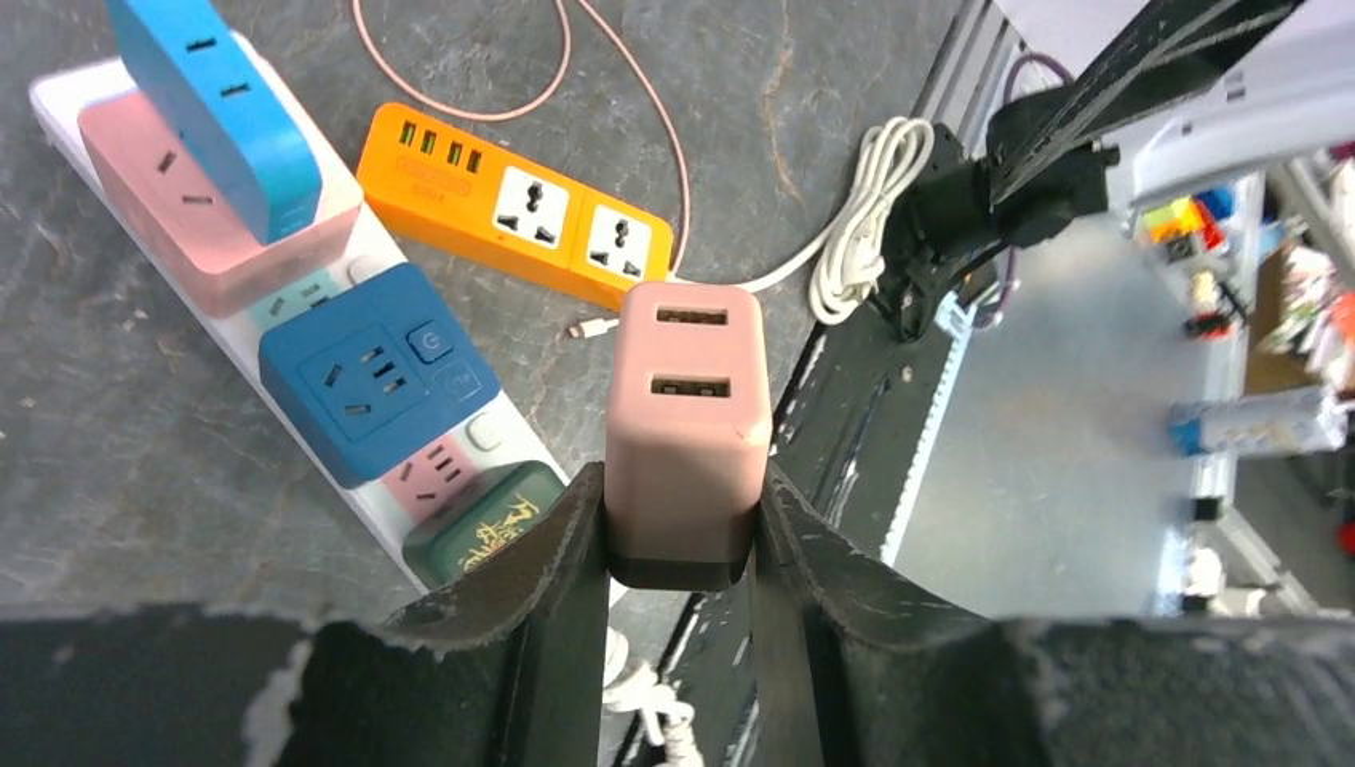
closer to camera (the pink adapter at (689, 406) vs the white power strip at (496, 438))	pink adapter
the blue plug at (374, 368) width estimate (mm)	64
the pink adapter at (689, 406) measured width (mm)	24
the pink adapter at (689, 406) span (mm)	55
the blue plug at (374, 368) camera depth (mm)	234
